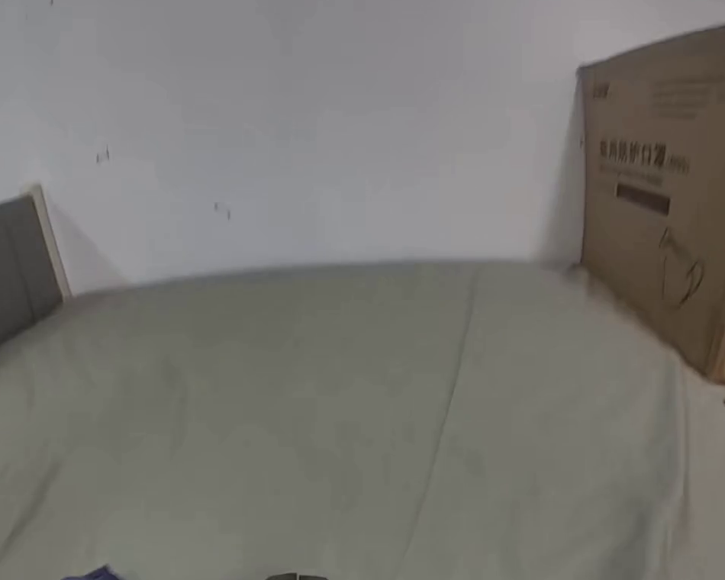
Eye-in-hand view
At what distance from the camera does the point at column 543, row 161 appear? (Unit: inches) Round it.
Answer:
40 inches
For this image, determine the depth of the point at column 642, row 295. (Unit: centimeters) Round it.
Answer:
74 centimeters
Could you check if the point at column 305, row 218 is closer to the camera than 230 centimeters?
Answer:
Yes
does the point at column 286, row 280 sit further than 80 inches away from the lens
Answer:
No
